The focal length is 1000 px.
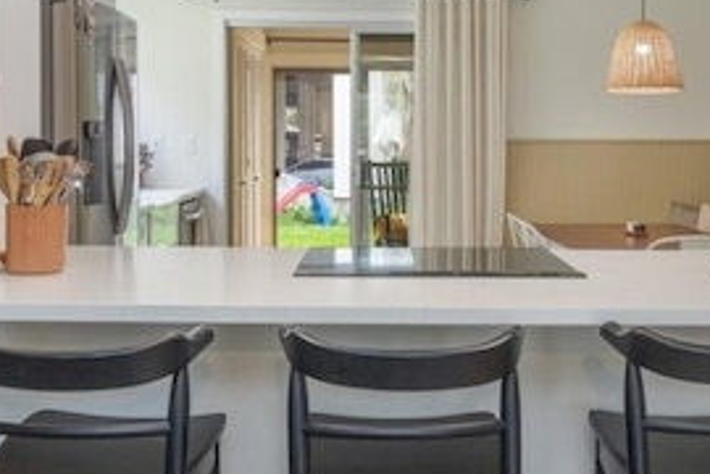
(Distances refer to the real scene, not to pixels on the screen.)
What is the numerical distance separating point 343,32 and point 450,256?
417 centimetres

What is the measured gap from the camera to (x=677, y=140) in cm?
625

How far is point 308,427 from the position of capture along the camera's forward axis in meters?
1.78

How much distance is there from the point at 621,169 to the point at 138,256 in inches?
166

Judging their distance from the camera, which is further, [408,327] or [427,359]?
[408,327]

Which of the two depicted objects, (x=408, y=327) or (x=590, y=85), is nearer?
(x=408, y=327)

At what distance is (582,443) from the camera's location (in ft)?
7.54

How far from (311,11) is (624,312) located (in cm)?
455

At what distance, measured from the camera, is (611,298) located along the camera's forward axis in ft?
6.56

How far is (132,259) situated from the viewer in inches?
105

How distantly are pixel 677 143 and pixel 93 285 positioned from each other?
4883mm

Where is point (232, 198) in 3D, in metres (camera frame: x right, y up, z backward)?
(-0.77, 0.24, -6.36)

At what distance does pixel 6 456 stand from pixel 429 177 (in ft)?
14.2

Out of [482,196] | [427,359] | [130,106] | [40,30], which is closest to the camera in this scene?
[427,359]

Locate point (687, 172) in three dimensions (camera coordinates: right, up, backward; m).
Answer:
(2.11, 0.41, -6.26)

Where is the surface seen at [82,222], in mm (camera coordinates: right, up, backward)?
(-940, 51, -3498)

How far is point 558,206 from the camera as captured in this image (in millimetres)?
6243

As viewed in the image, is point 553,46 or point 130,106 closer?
point 130,106

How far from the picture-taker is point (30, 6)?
3296mm

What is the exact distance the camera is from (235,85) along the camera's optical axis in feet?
21.0

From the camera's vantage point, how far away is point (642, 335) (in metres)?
1.71

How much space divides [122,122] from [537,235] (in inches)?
69.9

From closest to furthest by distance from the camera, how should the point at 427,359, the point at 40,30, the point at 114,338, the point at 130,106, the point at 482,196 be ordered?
the point at 427,359 → the point at 114,338 → the point at 40,30 → the point at 130,106 → the point at 482,196
